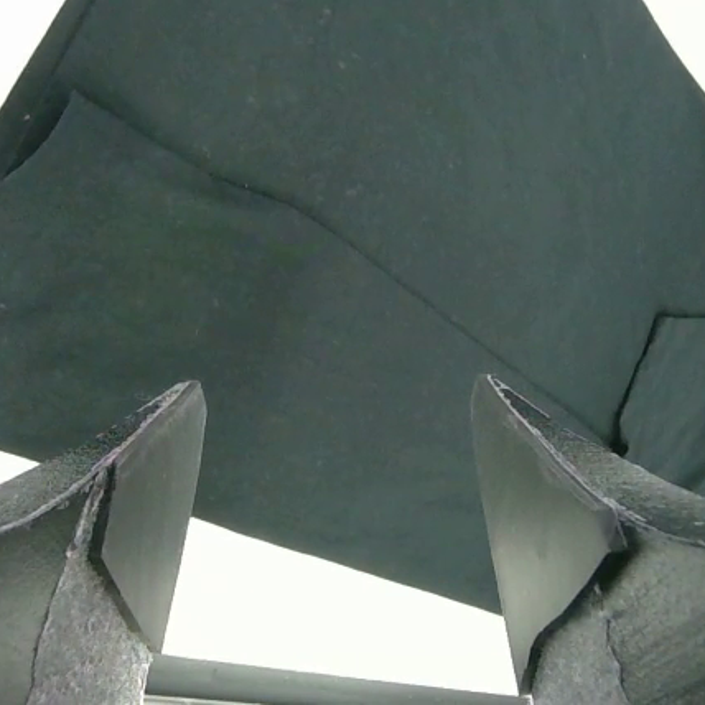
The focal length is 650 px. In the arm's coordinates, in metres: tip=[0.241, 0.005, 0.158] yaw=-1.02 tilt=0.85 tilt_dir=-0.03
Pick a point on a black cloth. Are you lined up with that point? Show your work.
Black cloth: pixel (330, 168)
Where the gripper would land, going straight down: (154, 298)
Offset right in the picture ≈ 0.087 m
Offset up in the picture ≈ 0.054 m
Picture right, in the arm's axes = (cos(yaw), sin(yaw)) = (cos(-1.02), sin(-1.02)) = (0.523, -0.852)
Picture up, in the arm's axes = (-sin(yaw), cos(yaw)) = (0.852, 0.523)
Move = offset right * picture right + offset up * picture up = 0.087 * (0.523, -0.852) + 0.054 * (0.852, 0.523) = (0.092, -0.046) m
Target = tip + move = (0.241, 0.005) + (0.092, -0.046) = (0.333, -0.041) m
Length of the move = sqrt(0.092^2 + (-0.046)^2) = 0.103 m
Lined up (within 0.02 m)? 0.103 >= 0.02, so no
